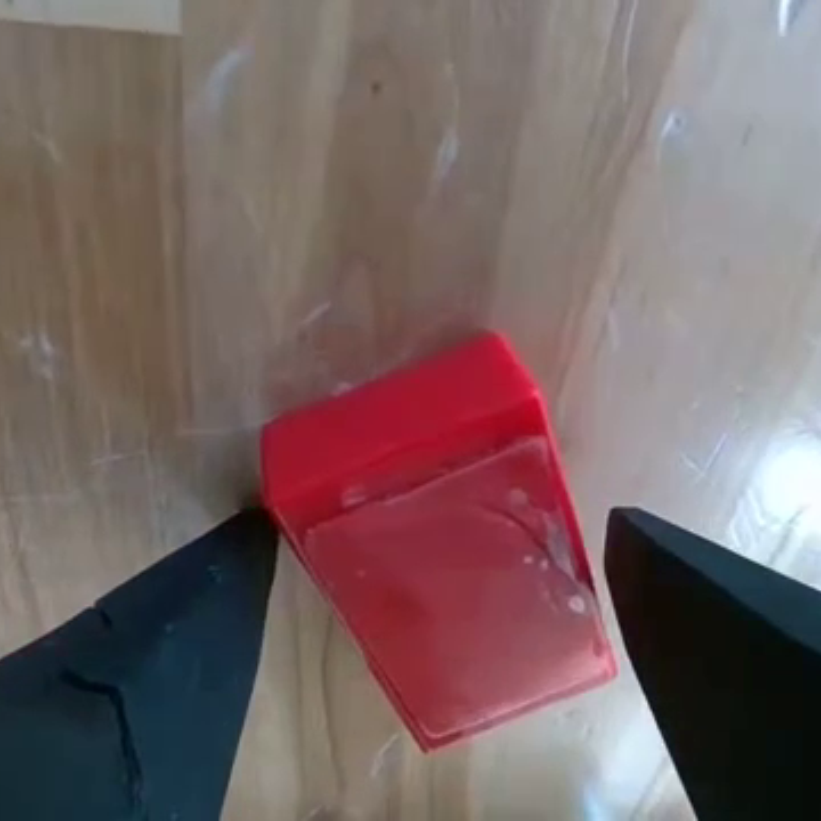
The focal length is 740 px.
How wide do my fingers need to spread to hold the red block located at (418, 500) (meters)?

approximately 0.032m

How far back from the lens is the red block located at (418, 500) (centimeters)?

approximately 8.5cm

